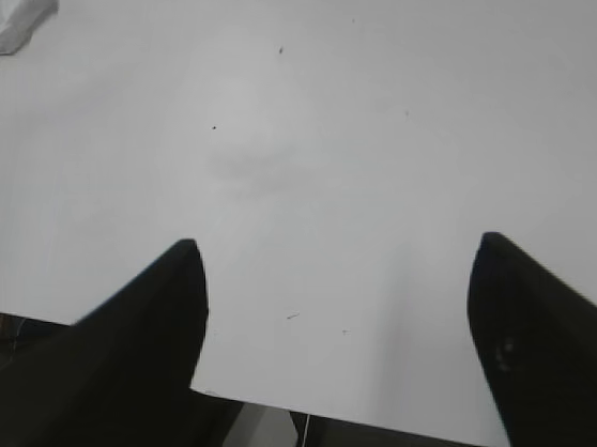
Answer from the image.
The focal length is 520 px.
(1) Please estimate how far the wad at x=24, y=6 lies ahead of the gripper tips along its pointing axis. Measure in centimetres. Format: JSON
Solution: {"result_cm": 24.3}
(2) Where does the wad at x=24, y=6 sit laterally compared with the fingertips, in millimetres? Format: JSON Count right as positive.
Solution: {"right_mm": -189}
